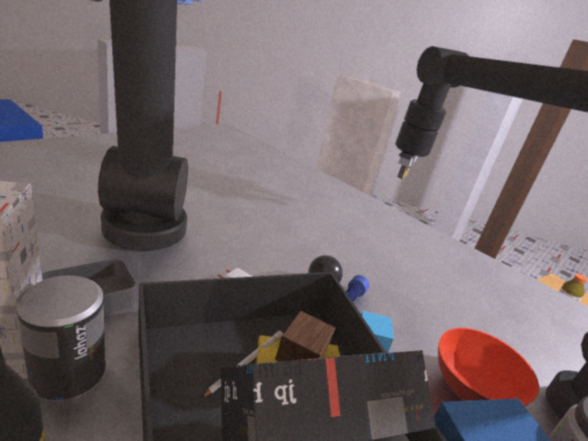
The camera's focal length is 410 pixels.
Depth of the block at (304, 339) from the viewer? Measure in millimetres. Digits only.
460
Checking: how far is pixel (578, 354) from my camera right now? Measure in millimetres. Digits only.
656
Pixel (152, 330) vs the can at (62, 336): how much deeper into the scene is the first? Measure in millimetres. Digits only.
145
